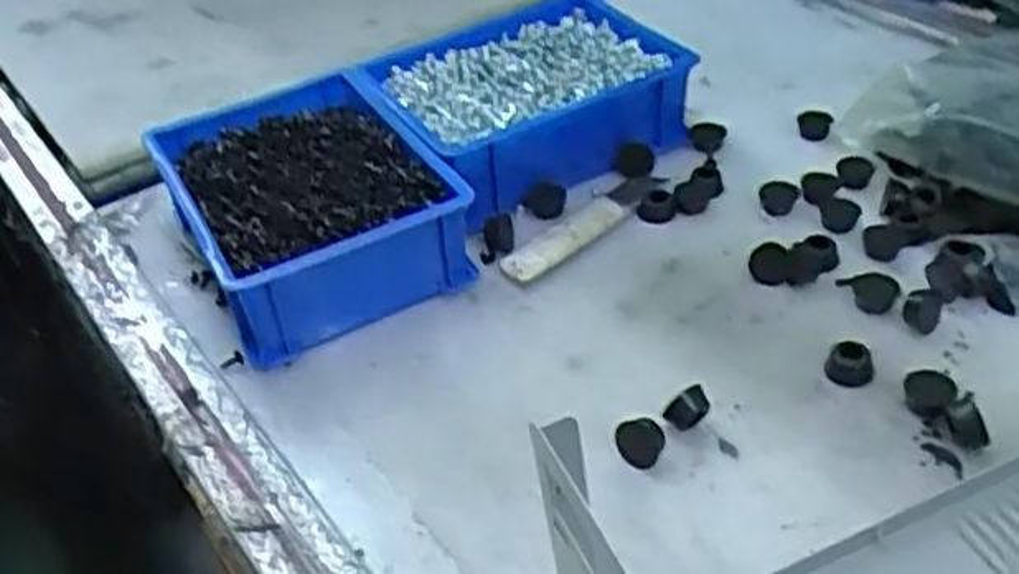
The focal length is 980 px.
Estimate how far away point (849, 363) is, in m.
0.496
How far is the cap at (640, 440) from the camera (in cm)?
47.4
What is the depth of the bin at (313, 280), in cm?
61.2
